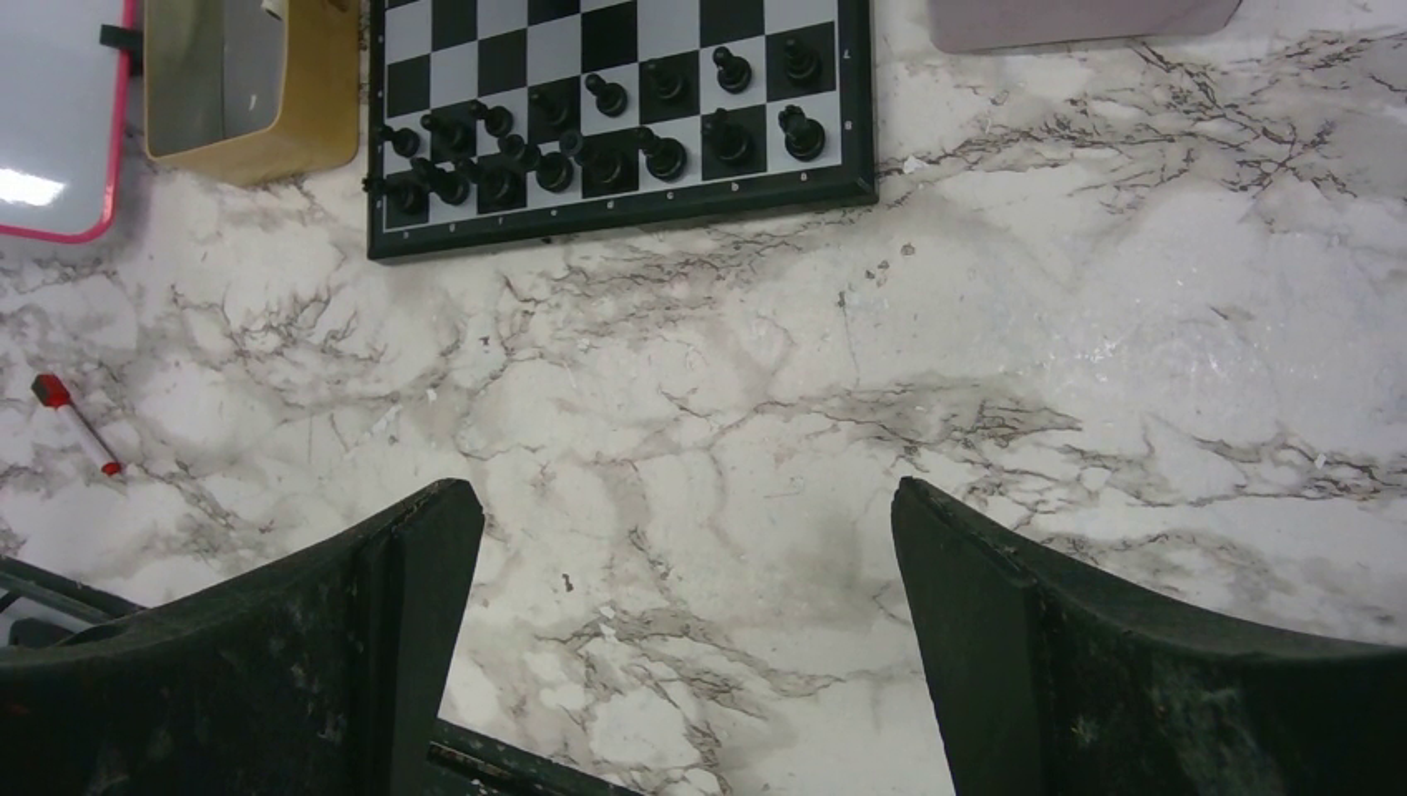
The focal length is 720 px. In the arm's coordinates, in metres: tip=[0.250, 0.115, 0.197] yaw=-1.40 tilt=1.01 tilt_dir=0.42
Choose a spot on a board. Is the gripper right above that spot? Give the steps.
Board: at (472, 57)
Where the gripper would land: (849, 477)
Offset right in the image ≈ -0.190 m
Offset up in the image ≈ 0.224 m
Image right, in the arm's axes = (cos(yaw), sin(yaw)) = (cos(-1.40), sin(-1.40)) = (0.170, -0.985)
Image up, in the arm's axes = (-sin(yaw), cos(yaw)) = (0.985, 0.170)
Move = offset right × image right + offset up × image up = -0.190 × (0.170, -0.985) + 0.224 × (0.985, 0.170) = (0.188, 0.225) m
Goal = tip + move = (0.250, 0.115) + (0.188, 0.225) = (0.438, 0.340) m
Length of the move = √(0.188² + 0.225²) = 0.293 m
Lined up (within 0.02 m)? 0.293 ≥ 0.02, so no
